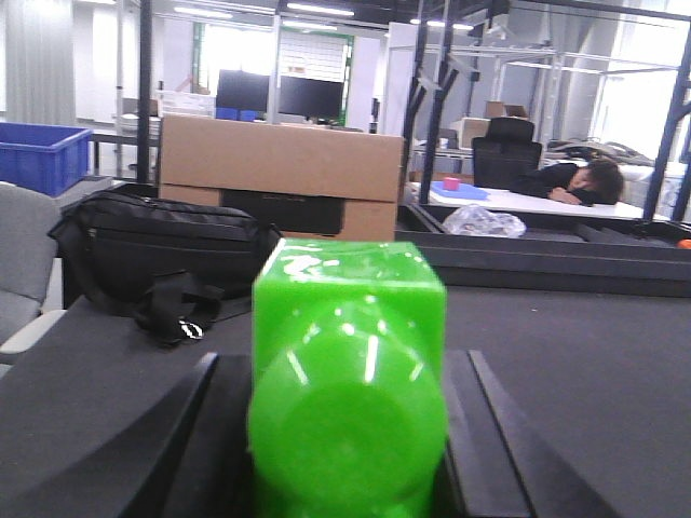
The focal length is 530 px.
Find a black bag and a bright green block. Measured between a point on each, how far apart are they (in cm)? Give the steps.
Black bag: pixel (157, 261), depth ≈ 83.8 cm
Bright green block: pixel (349, 423), depth ≈ 7.5 cm
Gap in the image plane ≈ 28.1 cm
Depth gap = 83.8 − 7.5 = 76.3 cm
Total distance = √(gap in the image plane² + depth gap²) = √(28.1² + 76.3²) = 81.3 cm
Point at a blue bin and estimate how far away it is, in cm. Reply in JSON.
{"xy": [44, 159], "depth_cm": 144.7}
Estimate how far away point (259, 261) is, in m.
0.895
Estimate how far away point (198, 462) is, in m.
0.080
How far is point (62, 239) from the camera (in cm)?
79.6
